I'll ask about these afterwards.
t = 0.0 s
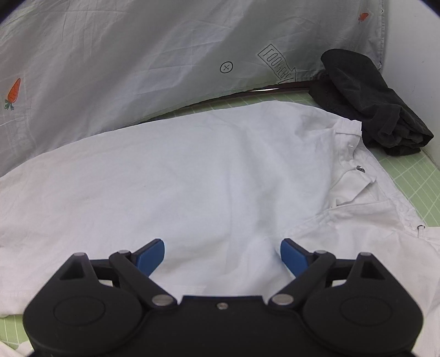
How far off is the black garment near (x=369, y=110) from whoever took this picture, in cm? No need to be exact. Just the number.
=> 27
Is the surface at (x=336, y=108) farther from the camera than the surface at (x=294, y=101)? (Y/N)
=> N
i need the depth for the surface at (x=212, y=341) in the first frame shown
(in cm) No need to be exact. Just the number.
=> 4
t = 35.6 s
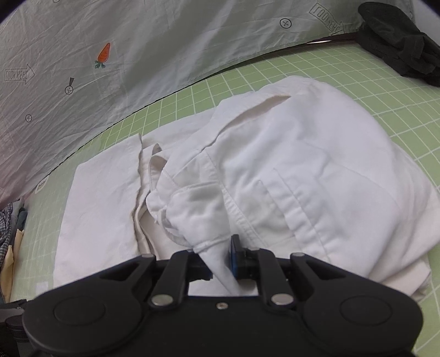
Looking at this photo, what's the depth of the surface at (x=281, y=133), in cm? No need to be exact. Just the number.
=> 17
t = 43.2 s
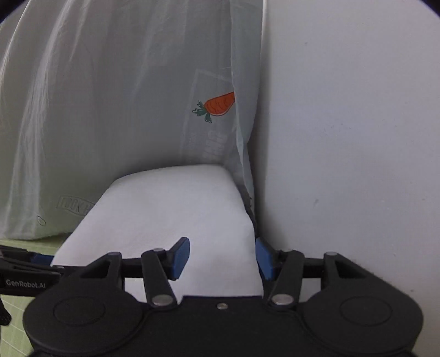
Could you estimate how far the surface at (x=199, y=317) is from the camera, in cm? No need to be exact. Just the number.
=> 5
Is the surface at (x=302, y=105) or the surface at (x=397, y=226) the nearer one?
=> surface at (x=397, y=226)
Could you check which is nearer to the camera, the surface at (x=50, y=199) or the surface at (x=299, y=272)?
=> surface at (x=299, y=272)
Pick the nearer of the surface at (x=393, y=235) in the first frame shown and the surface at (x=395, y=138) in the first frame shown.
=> surface at (x=393, y=235) in the first frame shown
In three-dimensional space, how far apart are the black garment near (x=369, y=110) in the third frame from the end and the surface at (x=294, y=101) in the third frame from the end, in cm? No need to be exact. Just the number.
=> 19
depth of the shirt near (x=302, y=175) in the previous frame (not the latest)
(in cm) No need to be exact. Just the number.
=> 14
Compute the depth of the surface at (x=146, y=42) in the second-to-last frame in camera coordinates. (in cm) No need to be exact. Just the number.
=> 35
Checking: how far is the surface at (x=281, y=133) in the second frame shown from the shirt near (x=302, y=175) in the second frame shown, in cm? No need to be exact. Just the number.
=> 5
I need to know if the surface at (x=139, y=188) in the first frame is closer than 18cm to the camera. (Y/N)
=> N
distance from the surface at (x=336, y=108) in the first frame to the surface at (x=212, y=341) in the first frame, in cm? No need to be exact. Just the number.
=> 43
